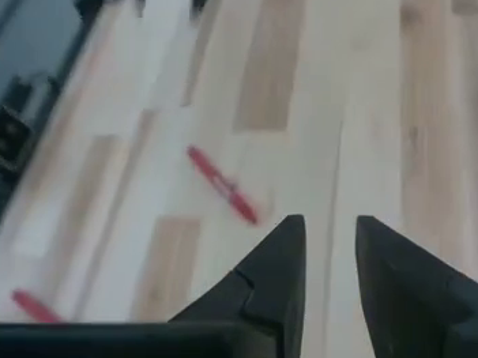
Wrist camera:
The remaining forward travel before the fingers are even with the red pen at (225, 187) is 8.1 inches.
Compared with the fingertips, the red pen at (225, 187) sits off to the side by 2.3 inches left.
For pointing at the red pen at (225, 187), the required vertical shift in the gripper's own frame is down.
